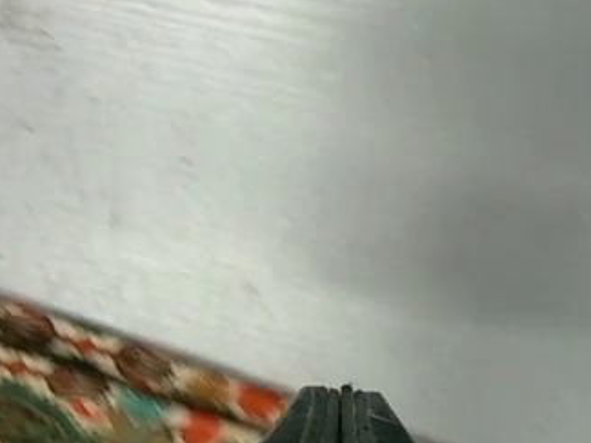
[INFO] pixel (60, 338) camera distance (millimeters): 222
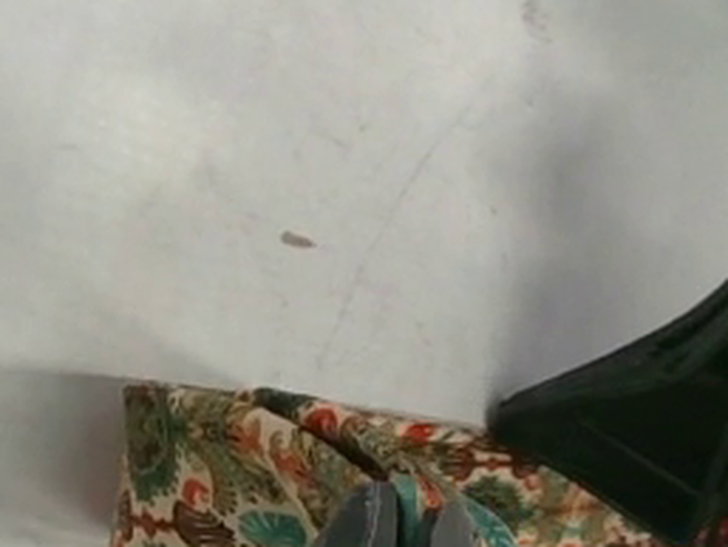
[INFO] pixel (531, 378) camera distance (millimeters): 409
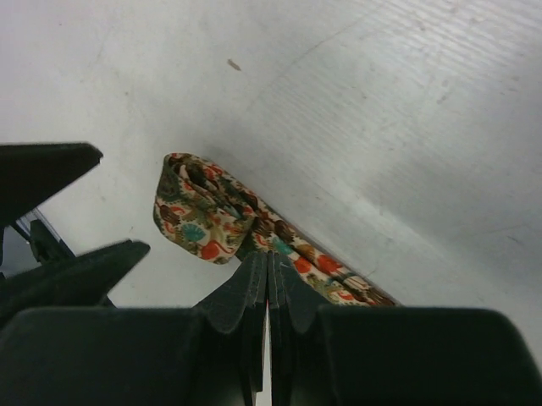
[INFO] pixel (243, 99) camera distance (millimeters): 221
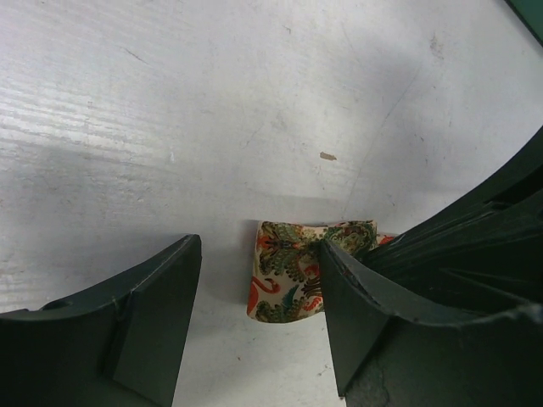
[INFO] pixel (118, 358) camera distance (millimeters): 73
